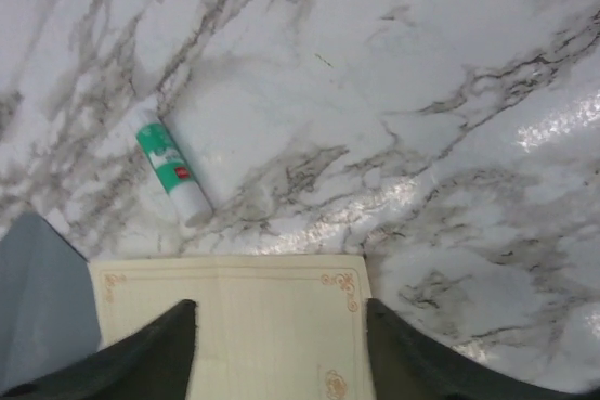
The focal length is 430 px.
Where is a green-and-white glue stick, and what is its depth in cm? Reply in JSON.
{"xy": [172, 170], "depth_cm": 26.3}
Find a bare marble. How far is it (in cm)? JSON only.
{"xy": [447, 136], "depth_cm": 19.7}
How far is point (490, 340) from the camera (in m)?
0.20
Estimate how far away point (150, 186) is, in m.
0.30
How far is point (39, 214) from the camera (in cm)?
36.9
